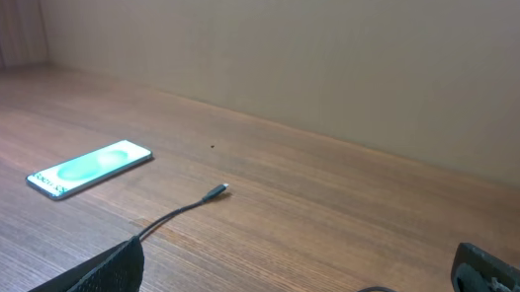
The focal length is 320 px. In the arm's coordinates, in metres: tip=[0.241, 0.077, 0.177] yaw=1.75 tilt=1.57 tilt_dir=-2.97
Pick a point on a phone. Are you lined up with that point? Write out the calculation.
Phone: pixel (69, 177)
Going straight down, the gripper lands: below the picture
Error right in the picture ≈ -0.279 m
Error up in the picture ≈ 0.285 m
Picture right, in the arm's axes = (cos(yaw), sin(yaw)) = (cos(1.75), sin(1.75)) = (-0.178, 0.984)
Picture up, in the arm's axes = (-sin(yaw), cos(yaw)) = (-0.984, -0.178)
Move = error right · picture right + error up · picture up = -0.279 · (-0.178, 0.984) + 0.285 · (-0.984, -0.178) = (-0.231, -0.325) m
New position = tip + move = (0.241, 0.077) + (-0.231, -0.325) = (0.010, -0.248) m
Distance to move = √((-0.231)² + (-0.325)²) = 0.399 m
Lined up (within 0.02 m)? 0.399 ≥ 0.02, so no
